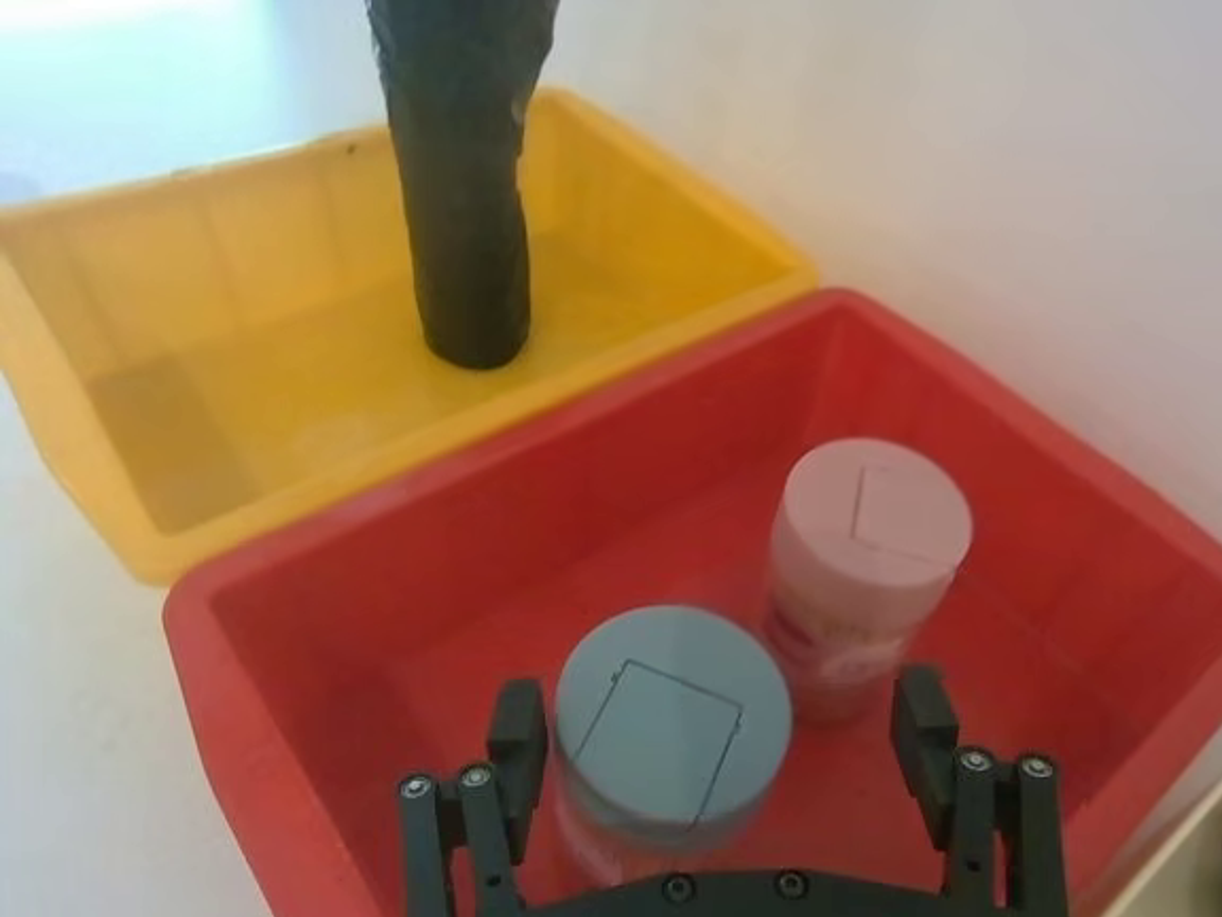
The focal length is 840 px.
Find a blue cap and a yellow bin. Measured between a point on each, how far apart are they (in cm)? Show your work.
Blue cap: pixel (673, 720), depth ≈ 16.7 cm
Yellow bin: pixel (130, 277), depth ≈ 30.4 cm
Offset in the image plane ≈ 23.8 cm
Depth offset = 30.4 - 16.7 = 13.7 cm
Straight-line distance = sqrt(offset in the image plane^2 + depth offset^2) = sqrt(23.8^2 + 13.7^2) = 27.5 cm
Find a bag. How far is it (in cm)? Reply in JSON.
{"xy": [472, 179], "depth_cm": 27.8}
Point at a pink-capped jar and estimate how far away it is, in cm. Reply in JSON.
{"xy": [868, 533], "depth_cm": 20.8}
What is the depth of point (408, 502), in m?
0.216
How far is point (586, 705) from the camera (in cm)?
16.6
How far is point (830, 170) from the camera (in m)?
0.354
